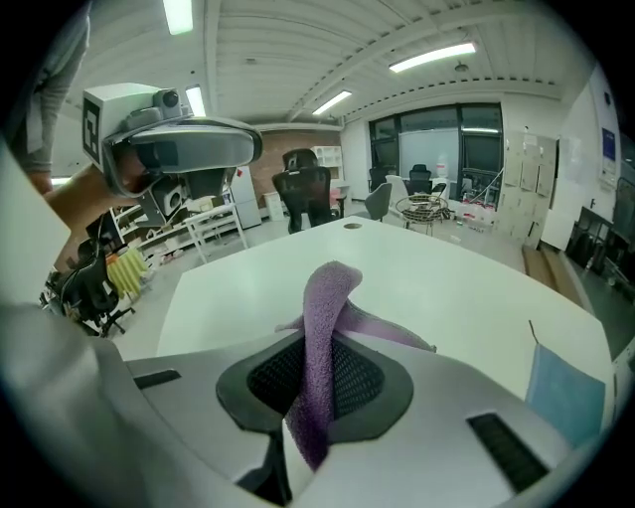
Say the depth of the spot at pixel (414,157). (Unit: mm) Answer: 3039 mm.
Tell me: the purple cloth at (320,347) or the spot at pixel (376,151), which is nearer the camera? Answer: The purple cloth at (320,347).
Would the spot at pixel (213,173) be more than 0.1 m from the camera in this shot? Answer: Yes.
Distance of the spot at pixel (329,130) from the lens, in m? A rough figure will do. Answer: 4.06 m.
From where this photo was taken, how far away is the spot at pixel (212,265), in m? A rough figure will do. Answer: 0.35 m.
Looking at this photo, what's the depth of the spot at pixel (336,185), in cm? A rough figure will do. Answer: 443 cm.
